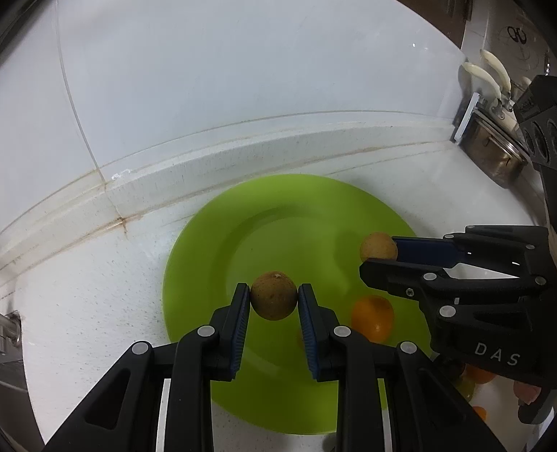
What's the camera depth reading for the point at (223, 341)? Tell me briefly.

From the lens, the point at (223, 341) is about 7.3cm away.

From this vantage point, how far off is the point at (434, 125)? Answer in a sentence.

Looking through the camera, the point at (434, 125) is about 34.5cm away.

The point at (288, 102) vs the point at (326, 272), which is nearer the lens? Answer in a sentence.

Of the point at (288, 102) and the point at (326, 272), the lower depth value goes to the point at (326, 272).

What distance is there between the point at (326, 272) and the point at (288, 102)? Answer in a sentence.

The direct distance between the point at (326, 272) and the point at (288, 102) works out to 17.0cm.

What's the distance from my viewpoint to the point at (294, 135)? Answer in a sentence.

From where the picture was taken, the point at (294, 135) is about 22.6cm away.

